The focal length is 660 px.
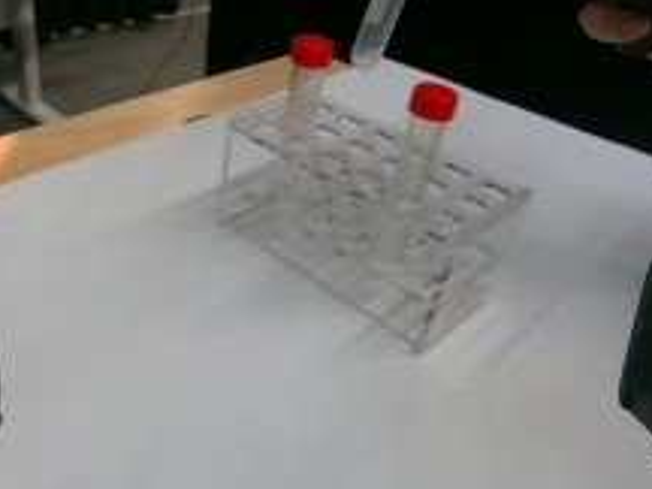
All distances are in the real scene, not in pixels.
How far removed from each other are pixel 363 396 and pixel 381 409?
1.0 cm

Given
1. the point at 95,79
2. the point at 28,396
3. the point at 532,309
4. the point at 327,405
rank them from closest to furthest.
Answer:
the point at 28,396 → the point at 327,405 → the point at 532,309 → the point at 95,79

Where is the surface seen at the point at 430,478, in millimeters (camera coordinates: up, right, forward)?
(-99, 43, 282)

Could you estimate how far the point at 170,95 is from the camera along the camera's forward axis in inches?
24.15

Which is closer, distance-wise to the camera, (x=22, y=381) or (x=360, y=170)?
(x=22, y=381)

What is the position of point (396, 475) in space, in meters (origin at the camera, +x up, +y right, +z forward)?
(-0.098, 0.029, 0.280)

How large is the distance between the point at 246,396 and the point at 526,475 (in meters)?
0.127

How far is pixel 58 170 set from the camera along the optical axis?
1.414 ft

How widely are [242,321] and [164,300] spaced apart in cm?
4.4

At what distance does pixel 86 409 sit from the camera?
27.6cm

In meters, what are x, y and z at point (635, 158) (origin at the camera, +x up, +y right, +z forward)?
(0.075, 0.267, 0.607)

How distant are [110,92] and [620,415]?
6.471 ft

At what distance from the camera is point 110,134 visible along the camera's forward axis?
0.530m

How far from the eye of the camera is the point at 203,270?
0.371 m

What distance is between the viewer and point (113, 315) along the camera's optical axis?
1.070ft

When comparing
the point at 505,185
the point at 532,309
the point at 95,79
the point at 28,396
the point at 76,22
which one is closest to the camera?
the point at 28,396

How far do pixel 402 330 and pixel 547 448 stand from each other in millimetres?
89

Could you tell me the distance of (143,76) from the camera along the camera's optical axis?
2162 millimetres

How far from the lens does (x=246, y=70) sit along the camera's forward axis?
0.697m

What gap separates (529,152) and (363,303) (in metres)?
0.281

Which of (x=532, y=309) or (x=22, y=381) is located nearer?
(x=22, y=381)

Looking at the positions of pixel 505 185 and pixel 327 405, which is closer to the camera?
pixel 327 405

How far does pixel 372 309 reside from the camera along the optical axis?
0.366 metres
